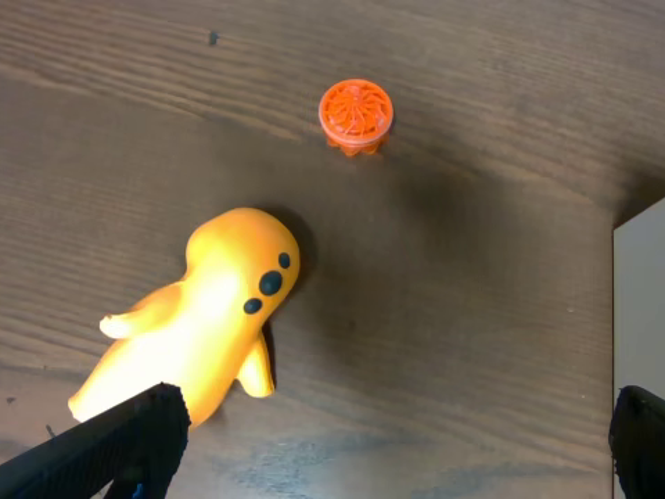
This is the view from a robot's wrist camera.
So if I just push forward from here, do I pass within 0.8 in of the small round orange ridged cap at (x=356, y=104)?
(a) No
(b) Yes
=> (a)
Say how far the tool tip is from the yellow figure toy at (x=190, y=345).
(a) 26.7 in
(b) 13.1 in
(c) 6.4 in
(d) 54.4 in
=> (c)
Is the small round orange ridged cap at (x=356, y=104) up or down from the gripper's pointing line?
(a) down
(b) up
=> (b)
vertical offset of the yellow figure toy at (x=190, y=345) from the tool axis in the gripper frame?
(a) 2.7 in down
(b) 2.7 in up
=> (a)
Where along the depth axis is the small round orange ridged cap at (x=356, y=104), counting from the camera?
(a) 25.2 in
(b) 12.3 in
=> (b)
